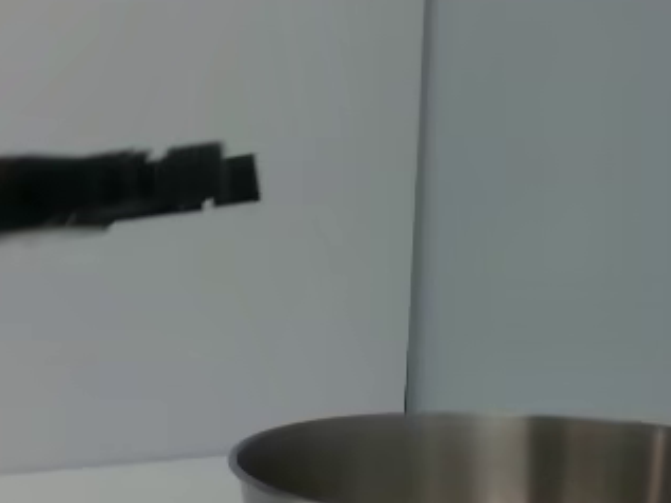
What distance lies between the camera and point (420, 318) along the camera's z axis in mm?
1046

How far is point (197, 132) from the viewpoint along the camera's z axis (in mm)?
916

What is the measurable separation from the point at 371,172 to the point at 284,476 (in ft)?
1.727

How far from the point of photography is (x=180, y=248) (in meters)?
0.917

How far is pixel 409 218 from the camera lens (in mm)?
1030

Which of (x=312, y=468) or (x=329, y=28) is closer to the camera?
(x=312, y=468)

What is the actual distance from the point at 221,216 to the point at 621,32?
0.311m

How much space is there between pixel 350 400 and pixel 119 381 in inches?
7.82

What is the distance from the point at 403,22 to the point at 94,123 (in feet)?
0.895

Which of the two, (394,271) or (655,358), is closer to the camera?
(655,358)

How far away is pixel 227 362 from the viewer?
946 mm

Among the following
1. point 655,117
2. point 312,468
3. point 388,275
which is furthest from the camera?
point 388,275

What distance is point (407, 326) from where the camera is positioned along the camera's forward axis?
3.407 feet

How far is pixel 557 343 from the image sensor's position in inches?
36.25

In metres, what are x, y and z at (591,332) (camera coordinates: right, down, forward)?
(0.180, 0.057, 0.893)

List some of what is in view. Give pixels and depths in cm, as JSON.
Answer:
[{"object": "panelled wall", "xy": [644, 51], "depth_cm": 84.6}]

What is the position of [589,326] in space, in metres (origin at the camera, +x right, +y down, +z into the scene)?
(0.179, 0.053, 0.895)

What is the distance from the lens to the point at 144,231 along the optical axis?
2.951ft
